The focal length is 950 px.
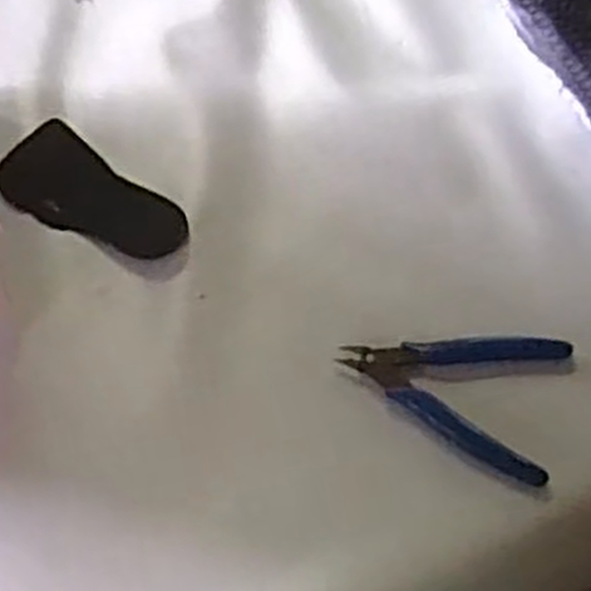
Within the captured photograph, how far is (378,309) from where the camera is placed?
0.529 meters

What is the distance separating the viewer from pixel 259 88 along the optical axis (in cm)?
60.3

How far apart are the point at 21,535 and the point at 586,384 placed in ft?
0.998

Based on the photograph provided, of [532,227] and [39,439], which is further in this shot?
[532,227]

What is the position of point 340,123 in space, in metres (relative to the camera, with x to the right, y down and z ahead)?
(0.028, -0.108, 0.594)

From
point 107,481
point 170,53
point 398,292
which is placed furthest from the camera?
point 170,53

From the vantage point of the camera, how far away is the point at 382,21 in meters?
0.645

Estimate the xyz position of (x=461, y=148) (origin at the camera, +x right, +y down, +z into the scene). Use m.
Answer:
(0.103, -0.092, 0.591)

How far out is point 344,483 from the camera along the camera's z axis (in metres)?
0.479

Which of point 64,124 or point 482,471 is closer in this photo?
point 482,471

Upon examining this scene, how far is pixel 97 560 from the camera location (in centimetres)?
46.1

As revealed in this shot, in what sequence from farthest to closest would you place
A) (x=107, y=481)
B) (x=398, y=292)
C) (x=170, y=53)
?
(x=170, y=53)
(x=398, y=292)
(x=107, y=481)

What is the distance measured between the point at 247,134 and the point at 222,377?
164 millimetres

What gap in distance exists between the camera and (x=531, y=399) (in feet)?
1.658

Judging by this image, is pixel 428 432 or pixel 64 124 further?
pixel 64 124

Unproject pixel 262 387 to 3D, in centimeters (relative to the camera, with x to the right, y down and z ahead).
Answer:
(-1.7, 4.9, 50.1)

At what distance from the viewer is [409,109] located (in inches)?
23.78

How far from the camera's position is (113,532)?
1.538ft

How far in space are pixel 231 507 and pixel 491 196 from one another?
0.809ft

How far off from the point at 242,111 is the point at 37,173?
0.132 meters

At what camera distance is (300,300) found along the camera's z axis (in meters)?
0.526

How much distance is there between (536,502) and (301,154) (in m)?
0.246

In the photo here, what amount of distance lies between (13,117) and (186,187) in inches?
5.16
